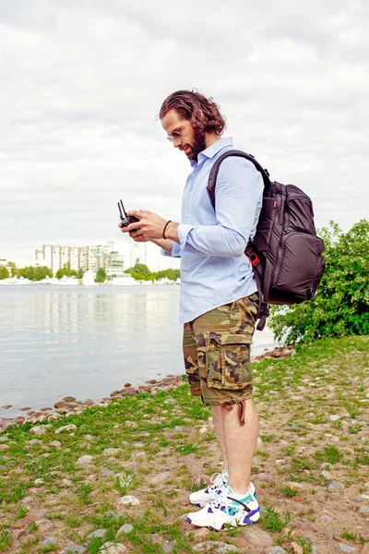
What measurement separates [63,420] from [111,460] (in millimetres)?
2412

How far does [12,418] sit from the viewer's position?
360 inches

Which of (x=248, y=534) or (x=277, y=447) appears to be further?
(x=277, y=447)

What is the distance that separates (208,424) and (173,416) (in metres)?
0.75

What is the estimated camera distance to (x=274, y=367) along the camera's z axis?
10.7 meters

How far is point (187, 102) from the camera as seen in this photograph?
139 inches

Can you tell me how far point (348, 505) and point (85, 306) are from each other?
44.0 metres

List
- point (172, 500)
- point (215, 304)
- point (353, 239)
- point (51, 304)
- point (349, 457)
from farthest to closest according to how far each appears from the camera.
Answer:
point (51, 304)
point (353, 239)
point (349, 457)
point (172, 500)
point (215, 304)

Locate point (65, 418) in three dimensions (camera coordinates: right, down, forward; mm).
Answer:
(-1691, 2020, 7527)

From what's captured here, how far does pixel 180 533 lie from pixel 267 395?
181 inches

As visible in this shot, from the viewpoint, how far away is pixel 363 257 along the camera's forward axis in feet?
45.4

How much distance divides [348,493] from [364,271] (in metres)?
10.3

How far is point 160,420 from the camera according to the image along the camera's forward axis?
6832 mm

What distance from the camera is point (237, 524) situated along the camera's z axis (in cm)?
354

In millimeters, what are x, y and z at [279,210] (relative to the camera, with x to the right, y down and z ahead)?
(634, -438, 3502)

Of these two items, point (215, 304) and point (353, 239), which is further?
point (353, 239)

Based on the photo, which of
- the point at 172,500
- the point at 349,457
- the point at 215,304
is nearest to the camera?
the point at 215,304

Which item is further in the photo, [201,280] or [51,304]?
[51,304]

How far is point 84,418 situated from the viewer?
7375mm

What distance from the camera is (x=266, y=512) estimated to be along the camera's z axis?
374 centimetres

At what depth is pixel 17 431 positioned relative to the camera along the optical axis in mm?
6977

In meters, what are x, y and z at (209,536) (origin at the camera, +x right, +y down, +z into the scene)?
(0.16, 1.68, 3.42)

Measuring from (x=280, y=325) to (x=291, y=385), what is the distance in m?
5.99
